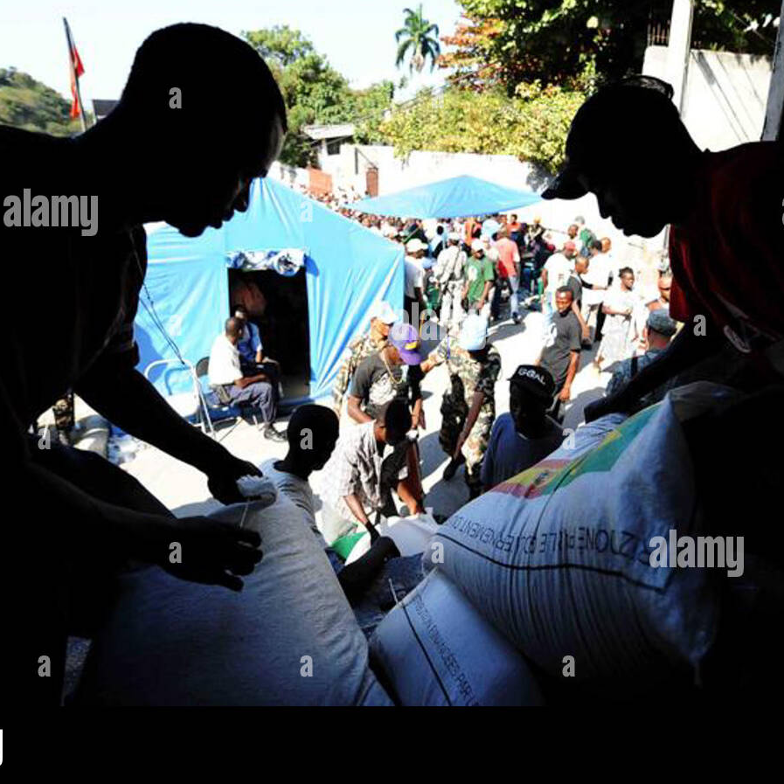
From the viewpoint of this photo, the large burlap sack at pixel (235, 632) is 55.0 in away.
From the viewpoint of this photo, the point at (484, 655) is 55.8 in away.
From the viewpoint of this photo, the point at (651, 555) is 47.9 in away.
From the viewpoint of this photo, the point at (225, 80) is 44.1 in away.
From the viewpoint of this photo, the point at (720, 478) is 51.9 in away.
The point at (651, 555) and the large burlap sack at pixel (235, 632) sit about 31.4 in from each other.
